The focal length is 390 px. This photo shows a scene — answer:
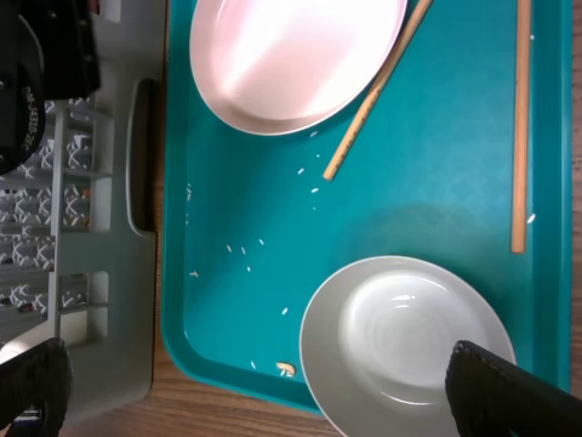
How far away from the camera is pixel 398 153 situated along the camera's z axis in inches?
11.06

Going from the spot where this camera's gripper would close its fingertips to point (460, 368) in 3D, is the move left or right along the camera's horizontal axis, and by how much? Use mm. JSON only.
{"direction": "right", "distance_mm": 47}

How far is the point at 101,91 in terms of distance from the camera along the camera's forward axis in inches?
13.20

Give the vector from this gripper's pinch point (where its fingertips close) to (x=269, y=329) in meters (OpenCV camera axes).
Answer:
(-0.010, 0.056, 0.227)

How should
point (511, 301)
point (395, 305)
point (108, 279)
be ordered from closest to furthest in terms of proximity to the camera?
point (511, 301)
point (395, 305)
point (108, 279)

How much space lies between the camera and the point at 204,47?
34.7cm

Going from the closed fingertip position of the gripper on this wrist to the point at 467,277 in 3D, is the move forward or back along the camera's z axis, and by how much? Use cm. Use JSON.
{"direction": "forward", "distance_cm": 16.5}

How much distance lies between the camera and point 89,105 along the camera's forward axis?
1.072 ft

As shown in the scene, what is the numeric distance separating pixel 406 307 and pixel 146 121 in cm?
29.1

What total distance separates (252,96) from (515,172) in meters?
0.20

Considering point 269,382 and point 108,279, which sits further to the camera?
point 108,279

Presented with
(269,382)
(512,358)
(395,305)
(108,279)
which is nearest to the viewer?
(512,358)

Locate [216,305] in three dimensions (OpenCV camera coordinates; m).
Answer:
(-0.067, 0.077, 0.346)

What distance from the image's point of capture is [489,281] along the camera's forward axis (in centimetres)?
25.4

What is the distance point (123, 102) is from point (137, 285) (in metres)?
0.17

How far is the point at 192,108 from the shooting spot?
366 millimetres

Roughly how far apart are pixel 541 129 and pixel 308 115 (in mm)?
150

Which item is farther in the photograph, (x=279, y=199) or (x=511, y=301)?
(x=279, y=199)

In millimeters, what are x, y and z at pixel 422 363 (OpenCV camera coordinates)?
(86, 96, 269)

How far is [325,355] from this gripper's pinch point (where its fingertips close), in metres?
0.19

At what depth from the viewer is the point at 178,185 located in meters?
0.36

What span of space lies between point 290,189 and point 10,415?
260mm

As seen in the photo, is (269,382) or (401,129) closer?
(401,129)

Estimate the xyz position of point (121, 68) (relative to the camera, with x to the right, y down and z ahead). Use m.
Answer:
(-0.155, -0.137, 0.346)

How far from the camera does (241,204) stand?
33.8cm

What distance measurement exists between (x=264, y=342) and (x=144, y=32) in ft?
1.01

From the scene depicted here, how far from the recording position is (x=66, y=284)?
30.7 centimetres
